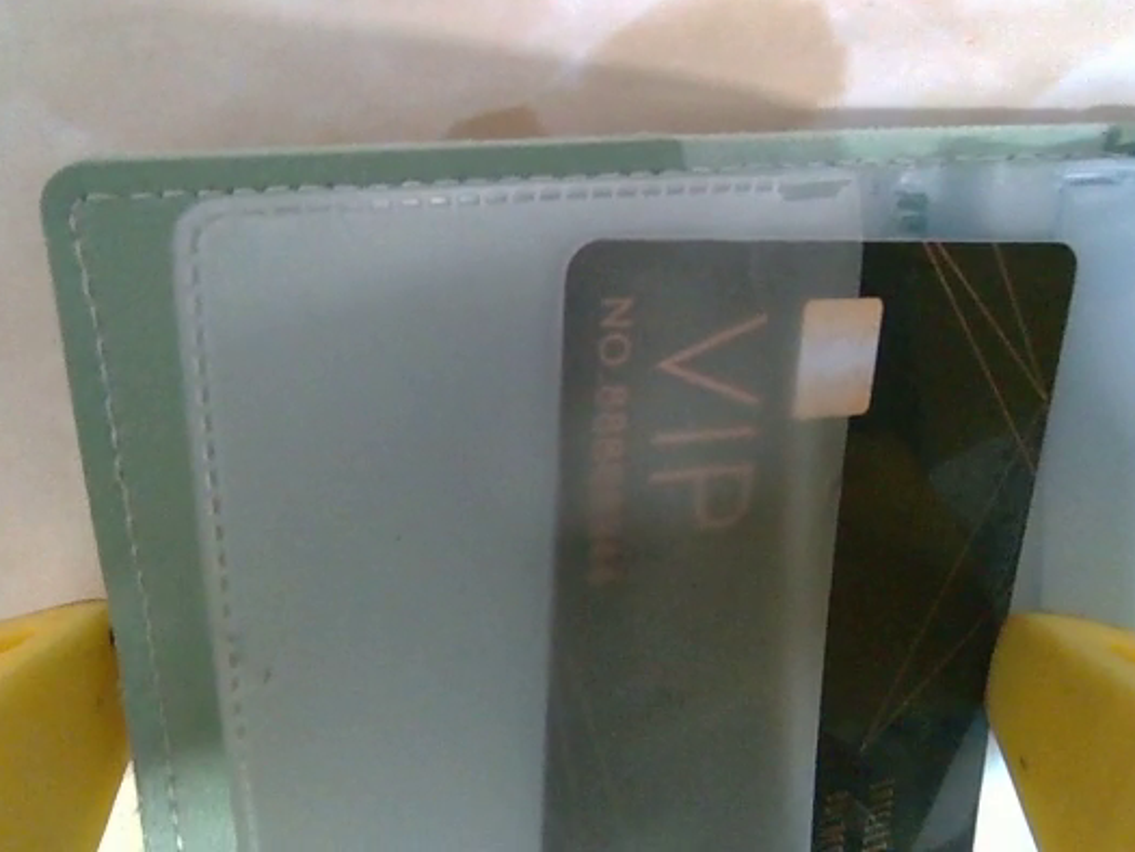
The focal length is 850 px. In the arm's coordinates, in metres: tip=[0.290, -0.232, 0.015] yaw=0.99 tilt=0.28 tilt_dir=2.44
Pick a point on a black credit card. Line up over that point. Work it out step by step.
Black credit card: at (720, 721)
Going straight down, the gripper lands at: (568, 650)
Offset right in the picture ≈ 0.017 m
Offset up in the picture ≈ -0.007 m
Picture right, in the arm's axes = (cos(yaw), sin(yaw)) = (cos(0.99), sin(0.99)) = (0.549, 0.836)
Picture up, in the arm's axes = (-sin(yaw), cos(yaw)) = (-0.836, 0.549)
Move = offset right × picture right + offset up × picture up = 0.017 × (0.549, 0.836) + (-0.007) × (-0.836, 0.549) = (0.015, 0.010) m
New position = tip + move = (0.290, -0.232) + (0.015, 0.010) = (0.305, -0.222) m
Distance to move = √(0.015² + 0.010²) = 0.018 m
Lined up before moving (within 0.02 m)? 0.018 < 0.02, so yes
